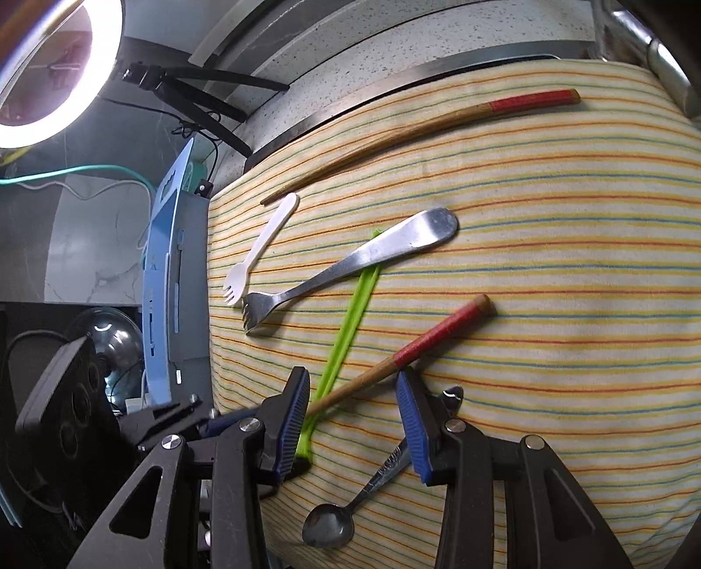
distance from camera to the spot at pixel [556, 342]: 3.1in
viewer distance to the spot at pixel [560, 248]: 3.1in
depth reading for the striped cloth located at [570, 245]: 3.0in
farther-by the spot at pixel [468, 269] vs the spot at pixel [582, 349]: 1.2in
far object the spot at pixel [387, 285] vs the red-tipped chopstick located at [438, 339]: the spot at pixel [387, 285]
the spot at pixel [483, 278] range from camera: 3.9in
